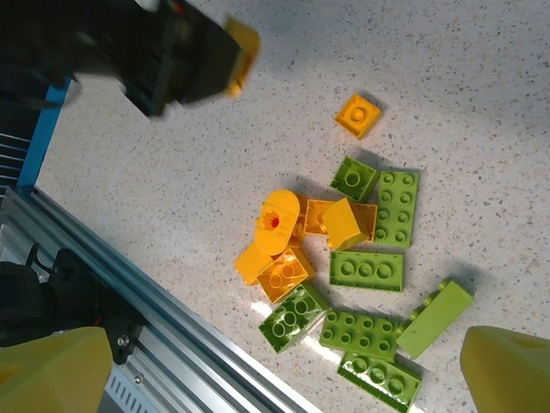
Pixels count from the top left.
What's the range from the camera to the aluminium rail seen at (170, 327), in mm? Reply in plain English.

The camera is separated from the aluminium rail seen at (170, 327) by 423 millimeters.

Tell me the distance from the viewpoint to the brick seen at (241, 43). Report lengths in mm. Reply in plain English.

The brick seen at (241, 43) lies at roughly 255 millimeters from the camera.

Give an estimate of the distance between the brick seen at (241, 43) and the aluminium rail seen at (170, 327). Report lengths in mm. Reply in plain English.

Straight-line distance, the brick seen at (241, 43) to the aluminium rail seen at (170, 327): 326 millimeters.

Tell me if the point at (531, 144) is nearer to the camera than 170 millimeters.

No.

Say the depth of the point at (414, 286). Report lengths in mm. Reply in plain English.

The camera is separated from the point at (414, 286) by 296 millimeters.

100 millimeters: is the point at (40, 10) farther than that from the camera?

Yes.

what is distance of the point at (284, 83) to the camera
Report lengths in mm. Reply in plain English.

The range from the camera to the point at (284, 83) is 381 millimeters.

